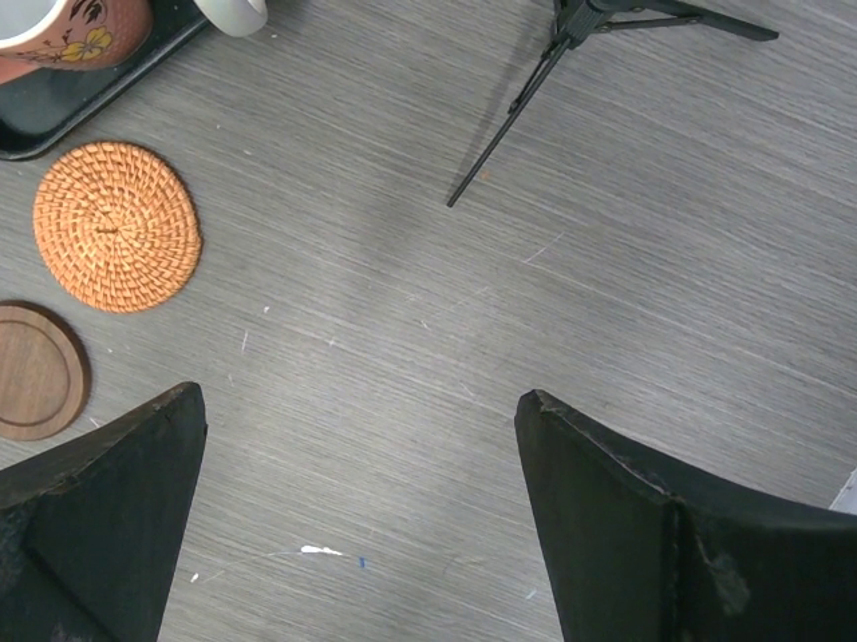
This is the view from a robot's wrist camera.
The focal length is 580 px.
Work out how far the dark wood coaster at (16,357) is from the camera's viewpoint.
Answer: 358 millimeters
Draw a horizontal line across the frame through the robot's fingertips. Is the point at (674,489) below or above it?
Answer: below
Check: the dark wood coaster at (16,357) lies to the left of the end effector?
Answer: yes
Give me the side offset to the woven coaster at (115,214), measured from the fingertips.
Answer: 145 millimeters left
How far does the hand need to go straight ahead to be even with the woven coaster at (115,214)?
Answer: 185 millimeters
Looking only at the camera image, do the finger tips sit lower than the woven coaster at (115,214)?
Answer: yes
